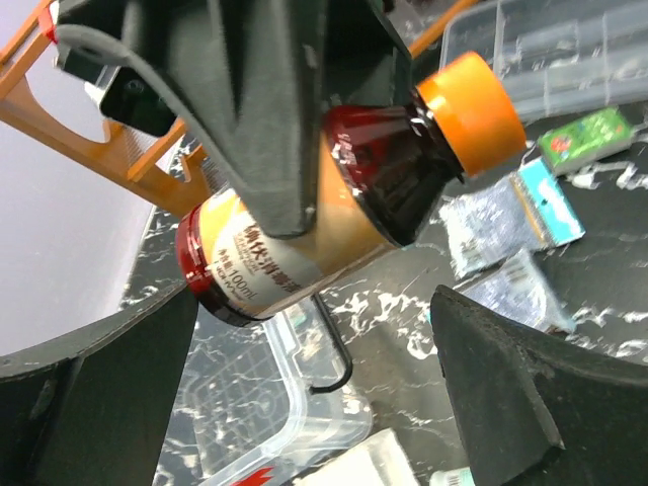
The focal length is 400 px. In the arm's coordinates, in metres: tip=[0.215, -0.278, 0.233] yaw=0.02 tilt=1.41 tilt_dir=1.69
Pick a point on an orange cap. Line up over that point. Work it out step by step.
Orange cap: pixel (469, 101)
Spot straight below the gripper: (311, 296)
Gap right in the image ≈ 0.071 m
Gap up in the image ≈ 0.018 m
Image right, in the arm's axes = (cos(yaw), sin(yaw)) = (cos(0.02), sin(0.02)) = (1.000, 0.020)
Image up, in the arm's axes = (-sin(yaw), cos(yaw)) = (-0.020, 1.000)
Move = gap right · image right + gap up · image up = 0.071 · (1.000, 0.020) + 0.018 · (-0.020, 1.000) = (0.071, 0.019) m
Target = tip + move = (0.215, -0.278) + (0.071, 0.019) = (0.286, -0.259) m
Length of the move = √(0.071² + 0.019²) = 0.073 m
Already lined up (within 0.02 m)? 0.073 ≥ 0.02, so no
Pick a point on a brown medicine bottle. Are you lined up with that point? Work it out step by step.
Brown medicine bottle: pixel (388, 159)
Spot straight below the gripper: (311, 296)
Gap right in the image ≈ 0.050 m
Gap up in the image ≈ 0.009 m
Image right, in the arm's axes = (cos(yaw), sin(yaw)) = (cos(0.02), sin(0.02)) = (1.000, 0.020)
Image up, in the arm's axes = (-sin(yaw), cos(yaw)) = (-0.020, 1.000)
Move = gap right · image right + gap up · image up = 0.050 · (1.000, 0.020) + 0.009 · (-0.020, 1.000) = (0.050, 0.010) m
Target = tip + move = (0.215, -0.278) + (0.050, 0.010) = (0.265, -0.268) m
Length of the move = √(0.050² + 0.010²) = 0.051 m
Lined up (within 0.02 m)? 0.051 ≥ 0.02, so no
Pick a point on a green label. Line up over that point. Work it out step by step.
Green label: pixel (601, 129)
Spot straight below the gripper: (311, 296)
Gap right in the image ≈ 0.150 m
Gap up in the image ≈ 0.182 m
Image right, in the arm's axes = (cos(yaw), sin(yaw)) = (cos(0.02), sin(0.02)) = (1.000, 0.020)
Image up, in the arm's axes = (-sin(yaw), cos(yaw)) = (-0.020, 1.000)
Move = gap right · image right + gap up · image up = 0.150 · (1.000, 0.020) + 0.182 · (-0.020, 1.000) = (0.146, 0.185) m
Target = tip + move = (0.215, -0.278) + (0.146, 0.185) = (0.361, -0.093) m
Length of the move = √(0.146² + 0.185²) = 0.236 m
Already lined up (within 0.02 m)? 0.236 ≥ 0.02, so no
